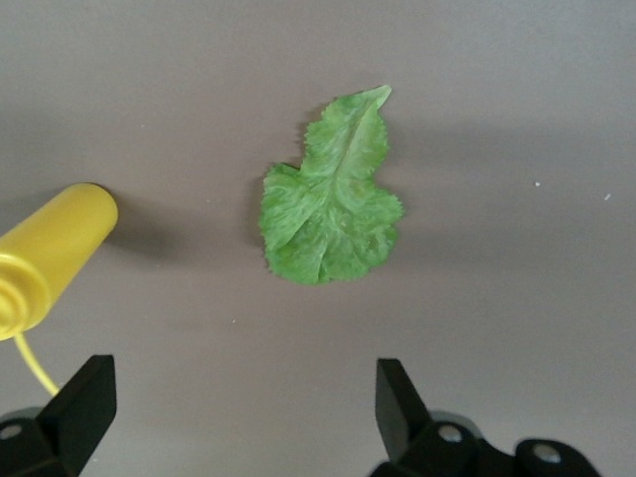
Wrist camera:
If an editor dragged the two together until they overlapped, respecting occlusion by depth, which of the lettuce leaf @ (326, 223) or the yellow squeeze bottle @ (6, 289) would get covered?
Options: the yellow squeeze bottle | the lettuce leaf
the lettuce leaf
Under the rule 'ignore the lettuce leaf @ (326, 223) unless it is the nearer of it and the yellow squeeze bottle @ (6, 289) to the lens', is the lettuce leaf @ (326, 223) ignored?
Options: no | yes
yes
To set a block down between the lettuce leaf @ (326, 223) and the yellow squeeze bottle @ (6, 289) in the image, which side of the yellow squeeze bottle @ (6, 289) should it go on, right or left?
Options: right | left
right
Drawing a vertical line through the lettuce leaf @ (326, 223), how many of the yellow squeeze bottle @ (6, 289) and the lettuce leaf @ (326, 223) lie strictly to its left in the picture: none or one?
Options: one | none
one
